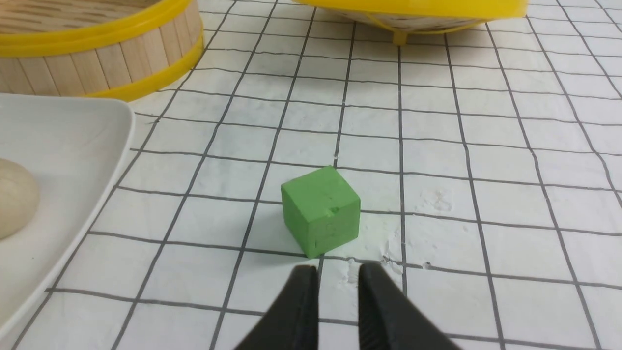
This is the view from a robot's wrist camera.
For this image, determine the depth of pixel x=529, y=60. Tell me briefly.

432 mm or so.

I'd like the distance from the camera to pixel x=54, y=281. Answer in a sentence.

It's roughly 256 mm from the lens.

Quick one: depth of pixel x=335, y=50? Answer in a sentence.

Pixel x=335, y=50 sits about 451 mm away.

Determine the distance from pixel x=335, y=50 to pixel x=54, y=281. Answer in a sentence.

I get 319 mm.

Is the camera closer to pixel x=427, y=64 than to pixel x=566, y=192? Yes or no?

no

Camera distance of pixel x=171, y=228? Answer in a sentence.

It's 283 mm away.

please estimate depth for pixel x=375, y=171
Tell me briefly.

Somewhere near 317 mm.

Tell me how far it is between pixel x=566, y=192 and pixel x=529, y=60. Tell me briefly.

Straight line: 184 mm.

